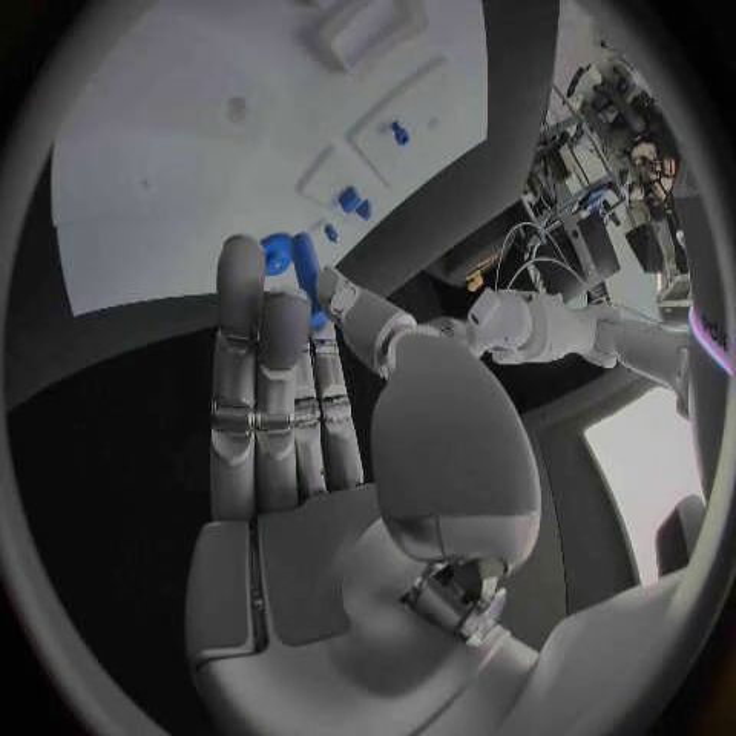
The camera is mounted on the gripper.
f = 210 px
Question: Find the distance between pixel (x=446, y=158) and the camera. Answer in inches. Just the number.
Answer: 9.0

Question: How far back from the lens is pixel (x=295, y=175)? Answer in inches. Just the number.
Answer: 6.5

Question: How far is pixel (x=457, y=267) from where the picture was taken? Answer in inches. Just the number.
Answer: 49.2

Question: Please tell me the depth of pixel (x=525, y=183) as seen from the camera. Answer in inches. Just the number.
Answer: 14.6

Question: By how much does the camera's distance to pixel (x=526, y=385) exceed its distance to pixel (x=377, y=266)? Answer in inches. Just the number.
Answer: 71.1

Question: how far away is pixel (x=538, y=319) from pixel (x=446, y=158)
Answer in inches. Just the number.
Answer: 11.2

